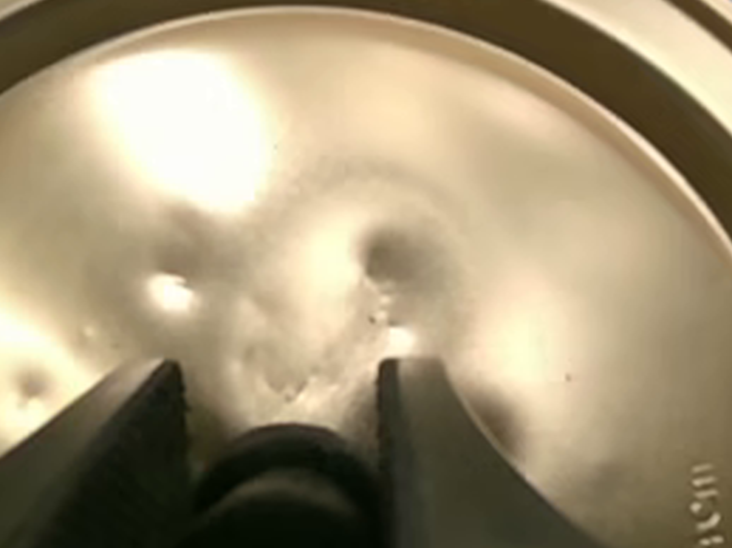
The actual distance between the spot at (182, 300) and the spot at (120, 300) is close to 9 mm.
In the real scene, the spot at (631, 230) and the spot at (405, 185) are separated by 33 mm, point to point.
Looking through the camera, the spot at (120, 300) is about 152 mm away.
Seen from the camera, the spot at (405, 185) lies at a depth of 155 mm.
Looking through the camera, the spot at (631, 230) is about 156 mm away.
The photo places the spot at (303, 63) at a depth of 157 mm.
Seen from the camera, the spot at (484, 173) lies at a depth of 156 mm.
